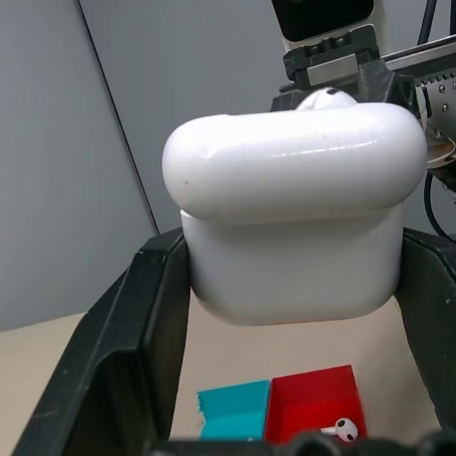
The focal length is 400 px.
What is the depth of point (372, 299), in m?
0.09
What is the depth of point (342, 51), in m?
0.15
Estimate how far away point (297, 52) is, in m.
0.16
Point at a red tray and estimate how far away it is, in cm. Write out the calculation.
Location: (307, 402)
Edges: (269, 407), (360, 401)
Size in pixels = sqrt((360 - 269)^2 + (407 - 401)^2) = 91 px
Physical size ≈ 7.8 cm
Distance from the camera = focal length * physical size / size in pixels = 400 * 7.8 / 91 = 34.3 cm
